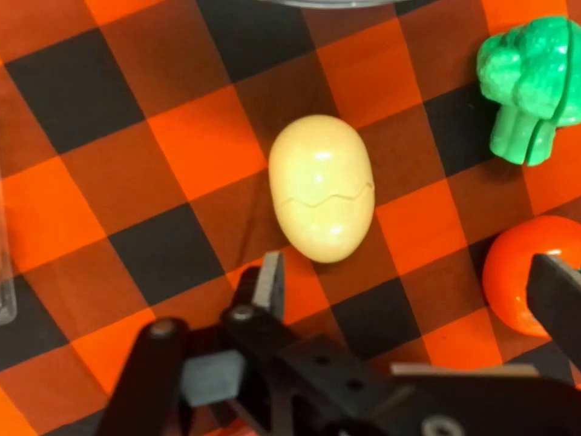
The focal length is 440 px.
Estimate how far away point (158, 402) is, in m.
0.085
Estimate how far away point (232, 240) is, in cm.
21.5
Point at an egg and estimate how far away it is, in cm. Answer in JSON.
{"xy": [323, 188], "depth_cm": 17.0}
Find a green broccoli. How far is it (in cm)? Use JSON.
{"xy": [538, 85], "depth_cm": 17.1}
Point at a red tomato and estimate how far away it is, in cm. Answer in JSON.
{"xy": [505, 279], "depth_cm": 21.2}
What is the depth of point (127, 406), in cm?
8.4
